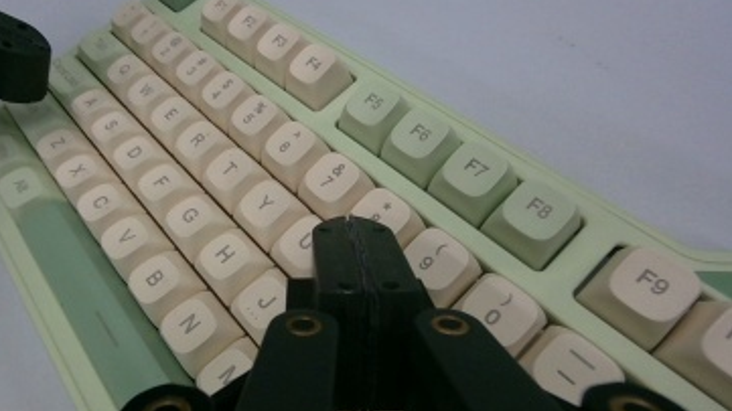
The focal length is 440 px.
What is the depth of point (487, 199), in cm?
11.5
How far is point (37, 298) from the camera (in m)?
0.136
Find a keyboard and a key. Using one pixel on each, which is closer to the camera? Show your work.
Keyboard: at (220, 132), depth: about 15.0 cm
Key: at (643, 290), depth: about 9.6 cm
Comparison: 9.6 < 15.0
Answer: key
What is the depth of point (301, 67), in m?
0.151
